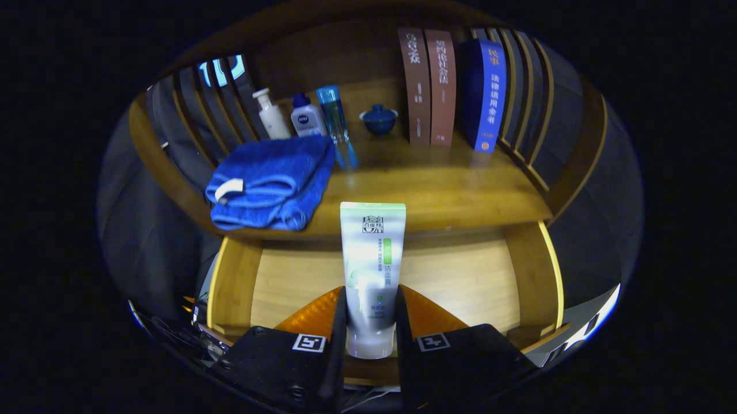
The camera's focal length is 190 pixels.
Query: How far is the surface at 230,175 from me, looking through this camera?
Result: Close to 21.1 cm.
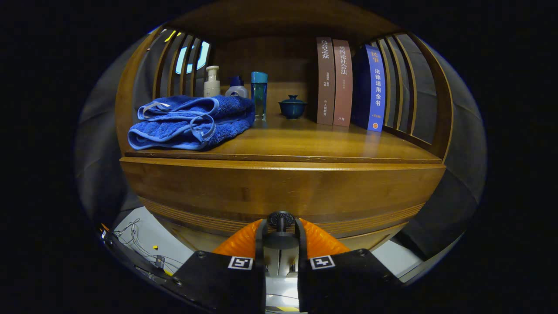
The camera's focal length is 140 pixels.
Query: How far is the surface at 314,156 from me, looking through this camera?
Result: Close to 12.1 cm.
